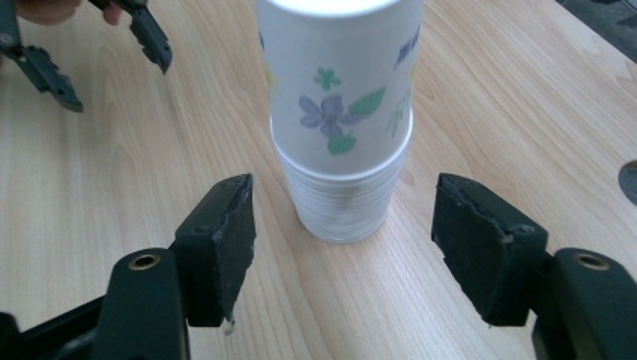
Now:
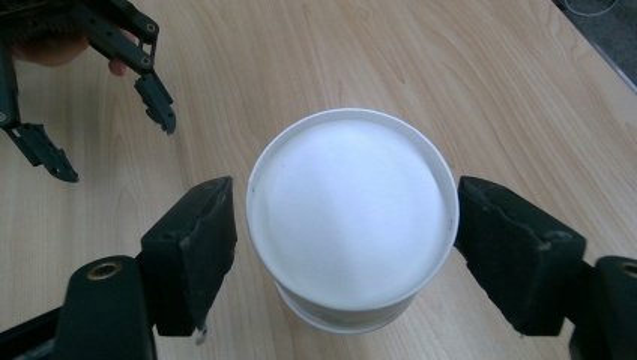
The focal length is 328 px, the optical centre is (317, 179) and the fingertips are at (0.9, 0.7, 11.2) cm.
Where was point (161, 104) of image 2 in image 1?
[157, 36]
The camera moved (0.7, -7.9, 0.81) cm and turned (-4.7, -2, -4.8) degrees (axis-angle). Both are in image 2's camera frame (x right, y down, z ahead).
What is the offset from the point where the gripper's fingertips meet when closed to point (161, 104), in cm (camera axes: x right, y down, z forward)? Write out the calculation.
In image 1: (157, 36)
Lens distortion: small
Corrected for the turn = (157, 36) rotated by (4.7, 2, 4.8) degrees = (178, -8)
Shift in y = -8 - 104 = -112 px
Pixels from centre = -8 - 179 = -187 px
Depth = (focal length * move down - pixels from centre * move ahead) / shift = (328 * (-7.9) - (-187) * 0.81) / (-112) = (-2591.2 - (-151.47)) / (-112) = -2439.73 / (-112) = 21.8 cm
Right of the camera ~ -10.5 cm
Down from the camera ~ -5.1 cm
From the fingertips = (right, down, depth) - fingertips = (-10.5, -5.1, 21.8) - (0.9, 0.7, 11.2) = (-11.4, -5.8, 10.6) cm
Between the fingers? no
